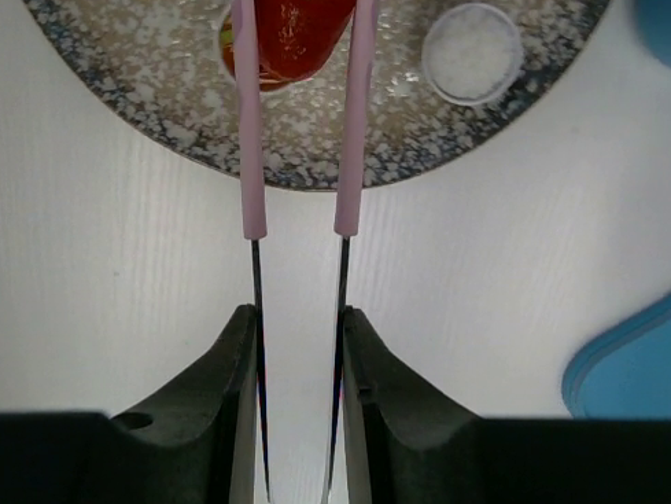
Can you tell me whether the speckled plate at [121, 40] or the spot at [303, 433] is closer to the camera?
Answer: the speckled plate at [121, 40]
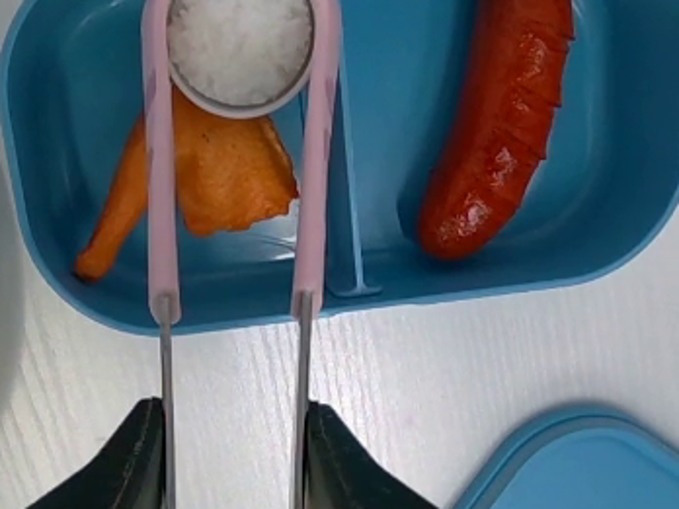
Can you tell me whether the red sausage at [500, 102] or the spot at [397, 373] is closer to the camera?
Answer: the red sausage at [500, 102]
